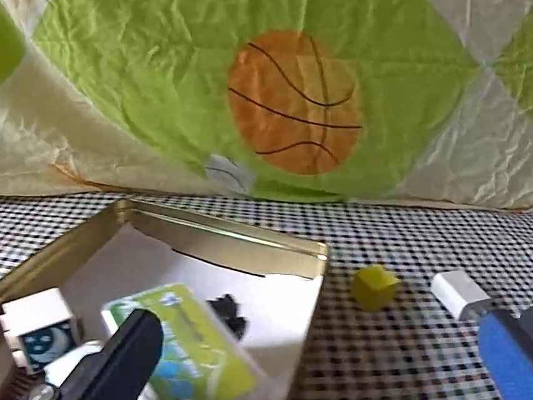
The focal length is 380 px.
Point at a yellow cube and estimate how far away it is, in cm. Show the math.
Pixel: (375, 285)
Endpoints: (353, 274), (392, 302)
Apparent size = √((392 - 353)² + (302 - 274)²) = 48 px
Physical size ≈ 4.1 cm
Distance from the camera = focal length × physical size / apparent size = 380 × 4.1 / 48 = 32.5 cm
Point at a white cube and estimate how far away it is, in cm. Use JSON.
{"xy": [38, 325], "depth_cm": 15.6}
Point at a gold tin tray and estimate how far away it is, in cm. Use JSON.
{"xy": [230, 233], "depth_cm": 30.9}
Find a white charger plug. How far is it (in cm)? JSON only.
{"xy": [462, 295], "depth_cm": 30.6}
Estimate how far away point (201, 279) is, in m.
0.300
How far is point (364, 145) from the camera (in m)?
0.442
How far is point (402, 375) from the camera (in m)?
0.241
